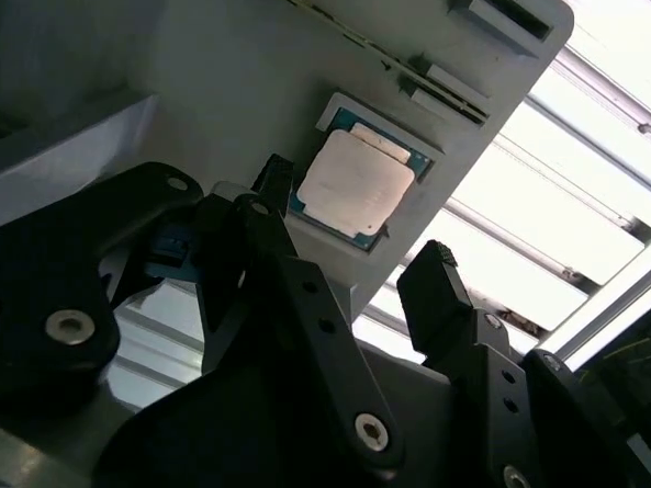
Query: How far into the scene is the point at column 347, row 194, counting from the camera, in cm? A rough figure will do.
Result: 20 centimetres
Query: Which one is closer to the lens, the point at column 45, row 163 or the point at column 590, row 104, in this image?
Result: the point at column 45, row 163
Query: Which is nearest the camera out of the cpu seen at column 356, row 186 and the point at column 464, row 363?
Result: the point at column 464, row 363
